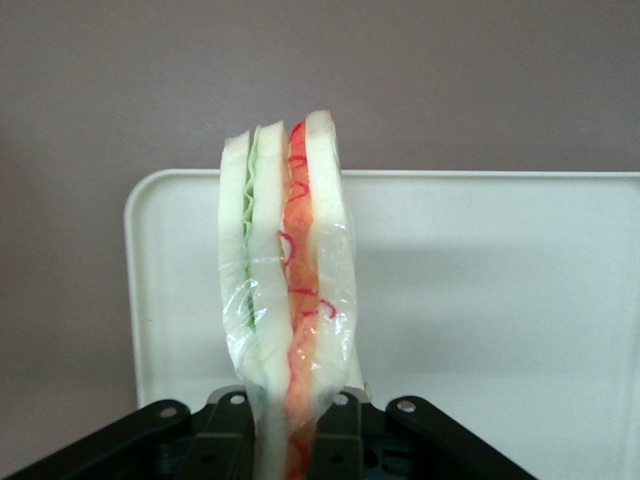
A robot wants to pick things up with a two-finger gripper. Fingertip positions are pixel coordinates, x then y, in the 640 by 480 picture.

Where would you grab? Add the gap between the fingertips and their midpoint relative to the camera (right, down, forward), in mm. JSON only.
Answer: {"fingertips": [[113, 290], [163, 304]], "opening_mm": 35, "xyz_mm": [-128, 37, 269]}

